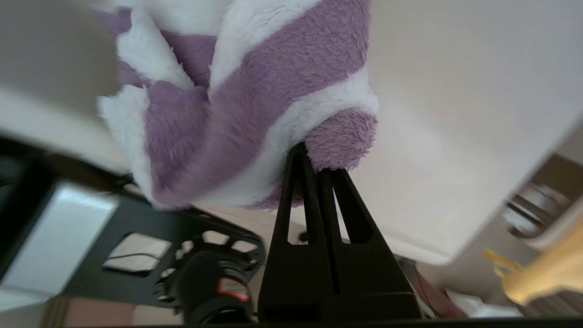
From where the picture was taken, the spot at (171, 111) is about five inches away.
